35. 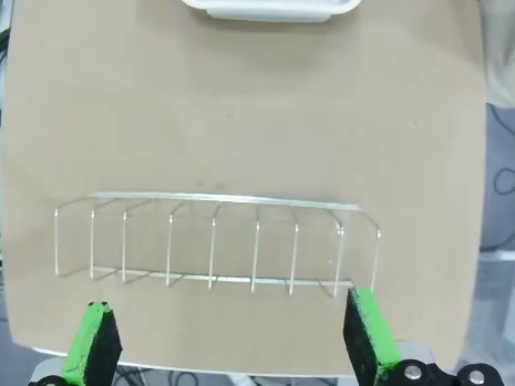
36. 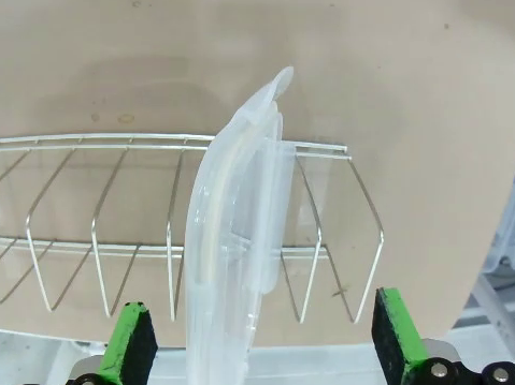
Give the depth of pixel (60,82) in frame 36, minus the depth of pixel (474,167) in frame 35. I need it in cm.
-19.4 centimetres

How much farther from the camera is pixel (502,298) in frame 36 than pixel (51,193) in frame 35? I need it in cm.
109.4 centimetres

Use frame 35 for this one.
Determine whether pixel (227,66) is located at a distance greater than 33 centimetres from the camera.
yes

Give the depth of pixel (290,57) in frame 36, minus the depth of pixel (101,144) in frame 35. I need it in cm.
-19.7 centimetres

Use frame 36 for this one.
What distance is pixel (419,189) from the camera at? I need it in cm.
~29.1 centimetres

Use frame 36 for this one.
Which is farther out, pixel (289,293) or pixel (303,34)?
pixel (289,293)

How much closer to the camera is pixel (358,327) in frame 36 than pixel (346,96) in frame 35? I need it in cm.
8.5 centimetres

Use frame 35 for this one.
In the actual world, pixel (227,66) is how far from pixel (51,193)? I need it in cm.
~25.8 centimetres

